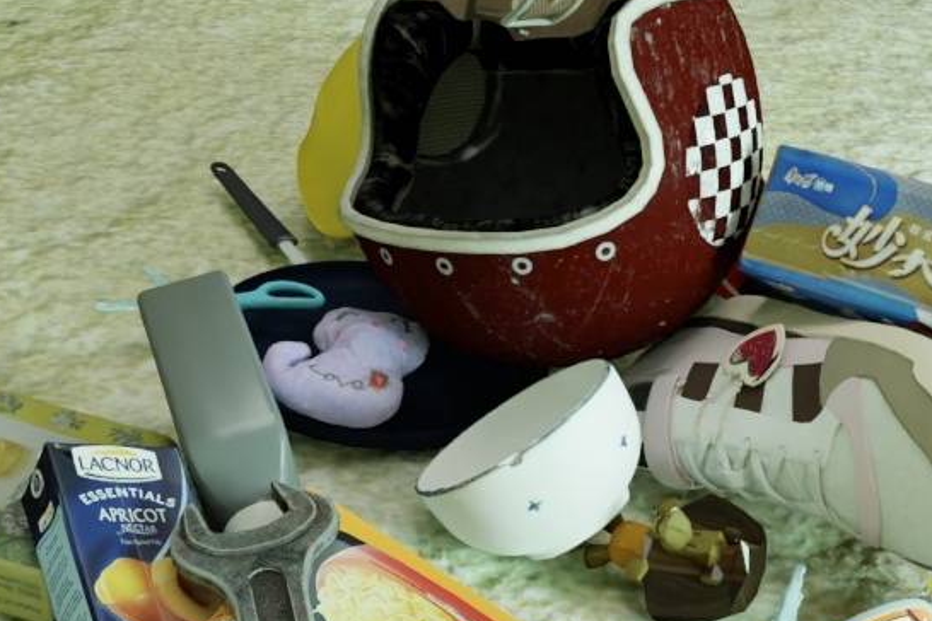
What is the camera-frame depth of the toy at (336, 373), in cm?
83.3
